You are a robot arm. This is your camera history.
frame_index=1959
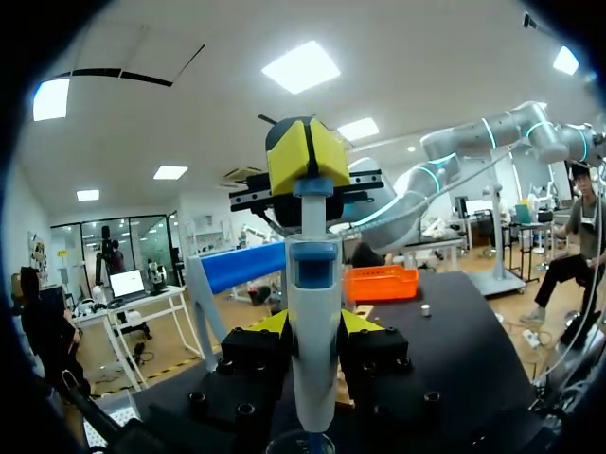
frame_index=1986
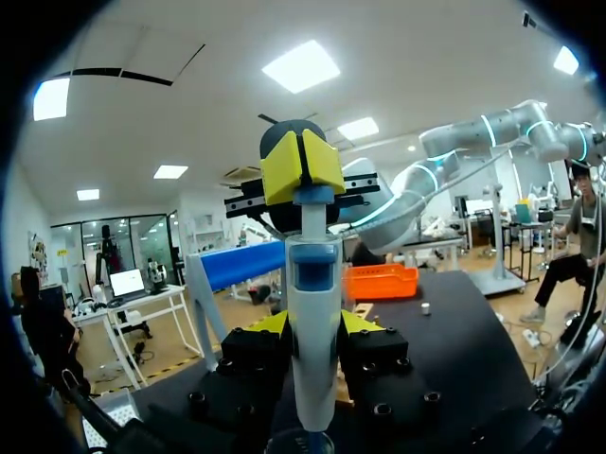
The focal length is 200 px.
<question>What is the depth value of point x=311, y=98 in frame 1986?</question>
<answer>2.09 m</answer>
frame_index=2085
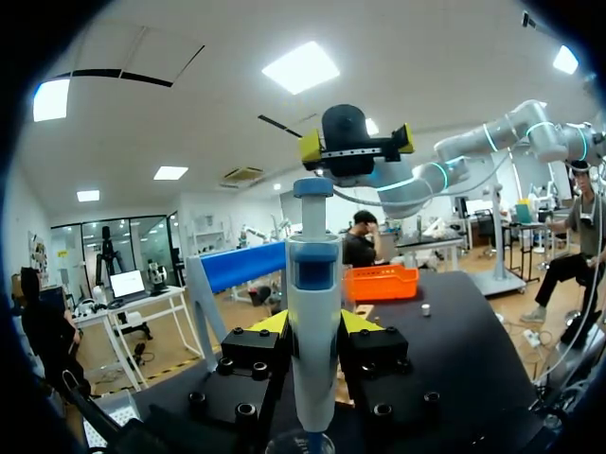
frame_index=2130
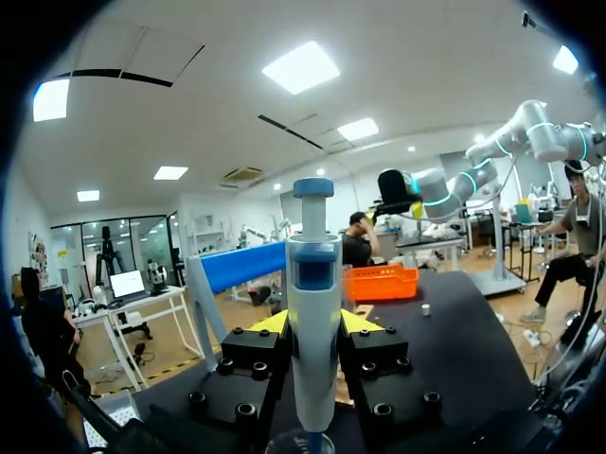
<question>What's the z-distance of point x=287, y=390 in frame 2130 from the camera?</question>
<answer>0.29 m</answer>
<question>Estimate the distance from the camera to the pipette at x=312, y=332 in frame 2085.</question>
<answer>0.09 m</answer>
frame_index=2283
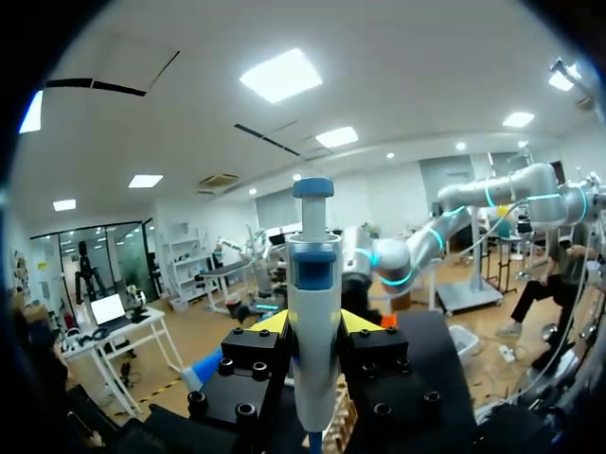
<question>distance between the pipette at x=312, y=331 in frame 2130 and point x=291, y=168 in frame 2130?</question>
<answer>4.70 m</answer>
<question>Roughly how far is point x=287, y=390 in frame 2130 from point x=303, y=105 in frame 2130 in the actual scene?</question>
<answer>2.76 m</answer>
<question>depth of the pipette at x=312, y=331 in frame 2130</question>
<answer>0.09 m</answer>
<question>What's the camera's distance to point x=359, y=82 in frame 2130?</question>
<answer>1.82 m</answer>
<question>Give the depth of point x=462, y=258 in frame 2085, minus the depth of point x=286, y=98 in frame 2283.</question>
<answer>1.46 m</answer>
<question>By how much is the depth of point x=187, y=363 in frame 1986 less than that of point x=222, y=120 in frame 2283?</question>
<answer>0.55 m</answer>
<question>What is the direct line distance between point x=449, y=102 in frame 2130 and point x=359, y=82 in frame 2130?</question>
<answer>1.61 m</answer>
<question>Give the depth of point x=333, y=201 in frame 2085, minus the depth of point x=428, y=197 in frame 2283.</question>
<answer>1.16 m</answer>
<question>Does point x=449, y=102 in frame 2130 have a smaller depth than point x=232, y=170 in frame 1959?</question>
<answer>yes</answer>
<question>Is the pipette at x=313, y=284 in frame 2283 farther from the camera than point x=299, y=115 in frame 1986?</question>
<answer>no</answer>
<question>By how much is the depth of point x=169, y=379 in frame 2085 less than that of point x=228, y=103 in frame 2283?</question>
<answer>1.36 m</answer>
